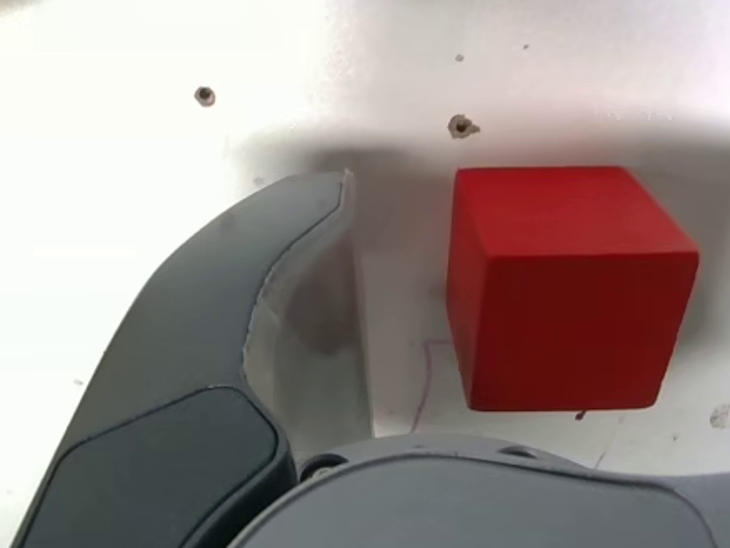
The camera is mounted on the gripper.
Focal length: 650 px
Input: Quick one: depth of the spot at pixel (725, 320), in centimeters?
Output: about 18.1 centimeters
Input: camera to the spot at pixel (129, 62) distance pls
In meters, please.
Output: about 0.136 meters
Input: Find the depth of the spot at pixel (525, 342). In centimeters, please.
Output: about 12.8 centimeters
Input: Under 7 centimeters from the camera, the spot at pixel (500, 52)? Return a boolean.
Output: false
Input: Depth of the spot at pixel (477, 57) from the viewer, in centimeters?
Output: about 13.8 centimeters
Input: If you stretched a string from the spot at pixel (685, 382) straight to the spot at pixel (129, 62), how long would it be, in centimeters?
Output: about 17.3 centimeters
